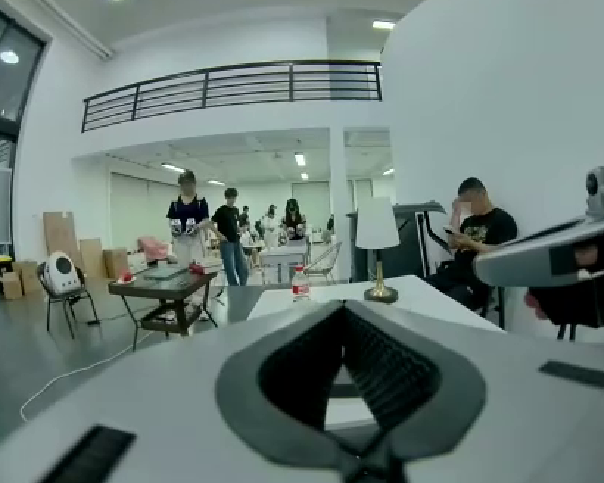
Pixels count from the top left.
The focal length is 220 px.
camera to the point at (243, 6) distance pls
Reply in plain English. Depth: 8.5 ft.
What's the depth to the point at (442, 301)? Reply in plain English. Looks like 2.2 ft.
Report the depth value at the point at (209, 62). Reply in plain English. The point at (209, 62) sits about 9.9 ft away.
